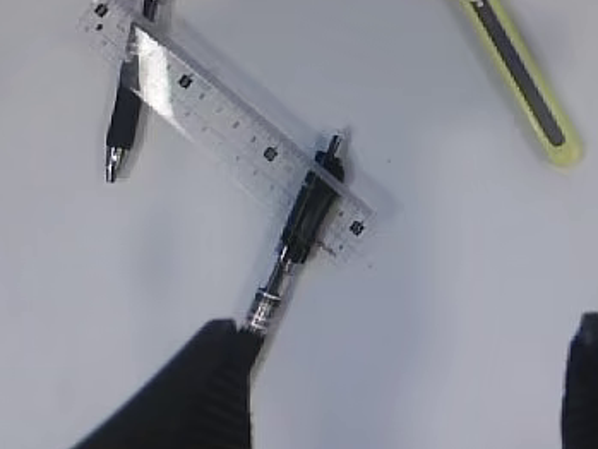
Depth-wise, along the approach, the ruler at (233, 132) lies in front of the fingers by 24.3 cm.
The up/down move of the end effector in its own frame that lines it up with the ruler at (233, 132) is 6.6 cm down.
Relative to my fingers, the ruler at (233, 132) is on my left.
